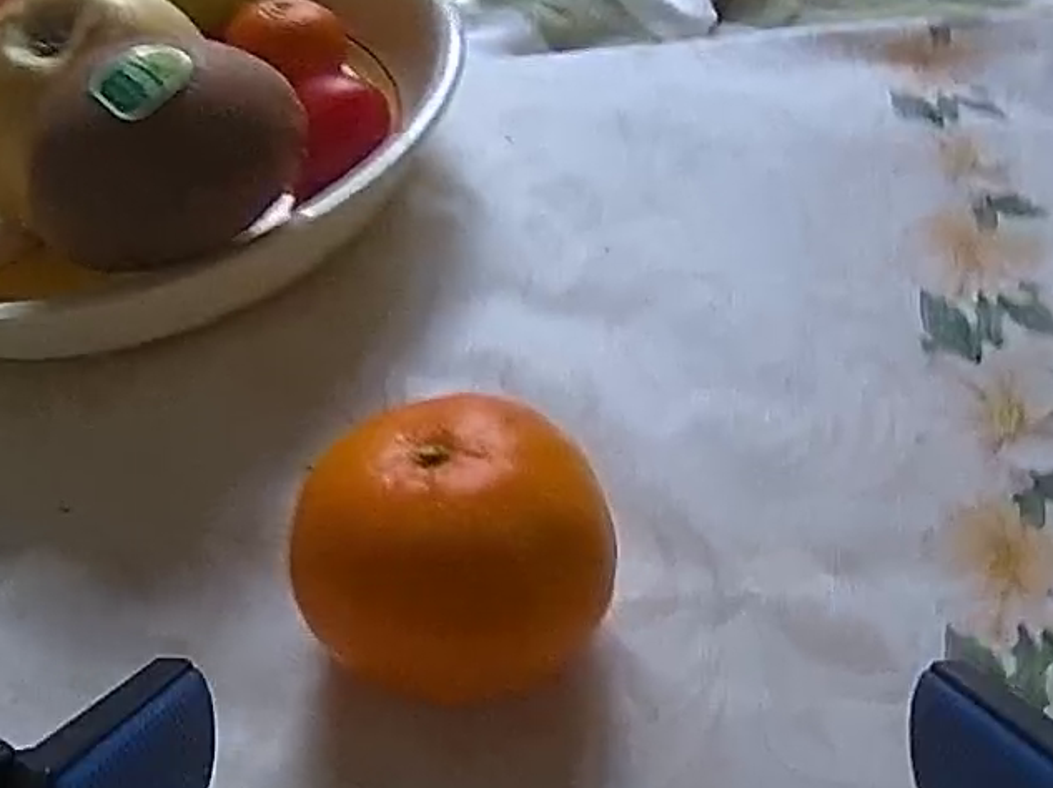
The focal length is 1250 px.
Prompt: If the kiwi at (170, 145) is struck on the side facing away from the orange at (448, 542), which way does it get knocked from the camera's view, right or left?
Response: right

Prompt: For someone opposite the camera, to bring the kiwi at (170, 145) closer to the orange at (448, 542), should I say move it to your left or right?
Response: left

